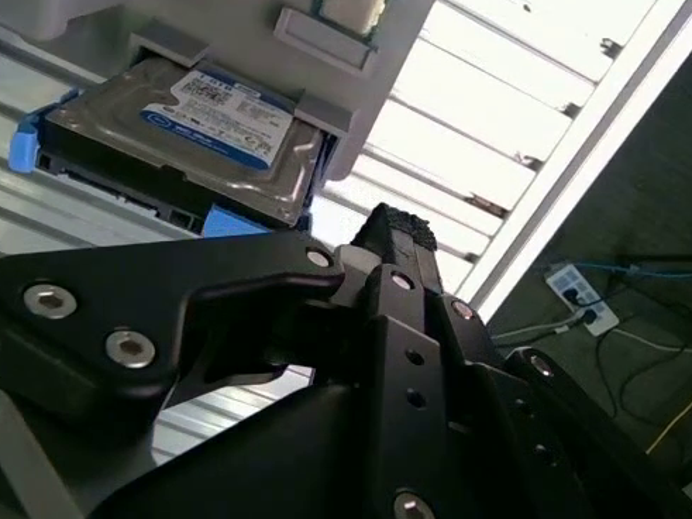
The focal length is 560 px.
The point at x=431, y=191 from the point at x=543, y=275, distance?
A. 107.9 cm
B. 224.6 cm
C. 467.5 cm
A
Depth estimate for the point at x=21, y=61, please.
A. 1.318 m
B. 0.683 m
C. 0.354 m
C
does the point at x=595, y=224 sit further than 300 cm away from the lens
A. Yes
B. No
B
